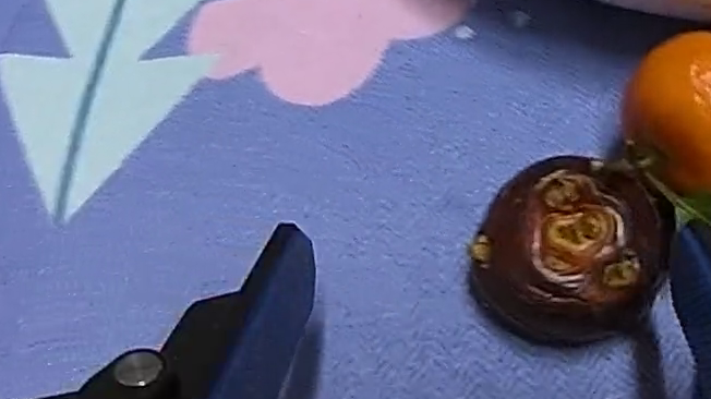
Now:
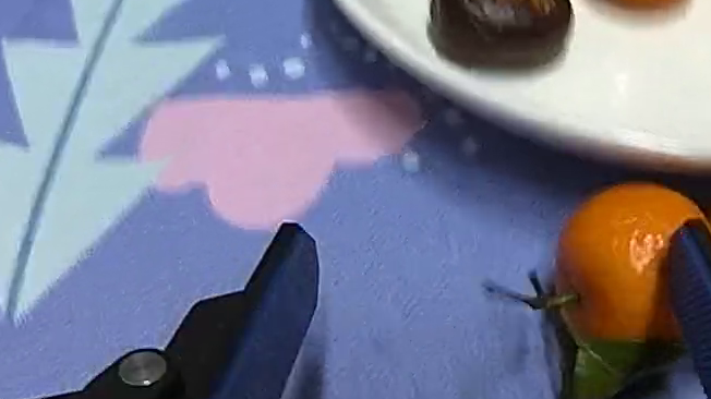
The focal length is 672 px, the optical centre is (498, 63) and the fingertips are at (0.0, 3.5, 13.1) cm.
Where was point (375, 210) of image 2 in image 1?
[432, 82]
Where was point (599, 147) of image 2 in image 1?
out of view
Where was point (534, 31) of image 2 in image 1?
out of view
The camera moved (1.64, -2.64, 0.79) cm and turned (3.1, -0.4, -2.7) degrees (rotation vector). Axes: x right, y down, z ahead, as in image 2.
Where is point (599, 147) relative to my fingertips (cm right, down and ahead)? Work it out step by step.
In image 1: out of view, so can't triangulate
Estimated depth: about 15.0 cm
Right of the camera = (x - centre x) * depth / focal length = (599 - 498) * 15.0 / 672 = 2.3 cm
Down from the camera = (y - centre y) * depth / focal length = (147 - 63) * 15.0 / 672 = 1.9 cm
Offset = (right, down, depth) - fingertips = (2.3, 1.9, 15.0) - (0.0, 3.5, 13.1) = (2.3, -1.6, 1.9) cm
Between the fingers? no
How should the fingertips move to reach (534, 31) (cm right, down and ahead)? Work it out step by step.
In image 1: out of view, so can't triangulate
Estimated depth: about 19.3 cm
Right of the camera = (x - centre x) * depth / focal length = (534 - 498) * 19.3 / 672 = 1.0 cm
Down from the camera = (y - centre y) * depth / focal length = (31 - 63) * 19.3 / 672 = -0.9 cm
Offset = (right, down, depth) - fingertips = (1.0, -0.9, 19.3) - (0.0, 3.5, 13.1) = (1.0, -4.4, 6.2) cm
Between the fingers? no
